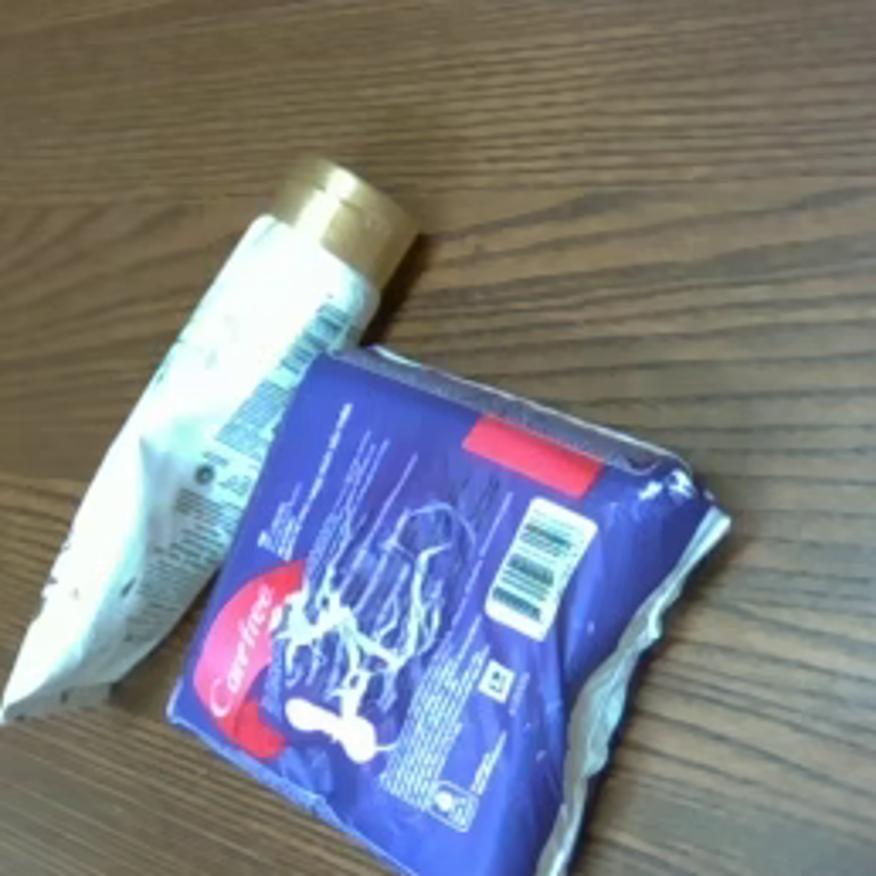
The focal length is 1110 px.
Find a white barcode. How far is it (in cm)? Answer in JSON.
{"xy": [551, 541], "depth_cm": 27.8}
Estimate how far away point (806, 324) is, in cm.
30.9
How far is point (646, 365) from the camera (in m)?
0.332
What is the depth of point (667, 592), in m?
0.290
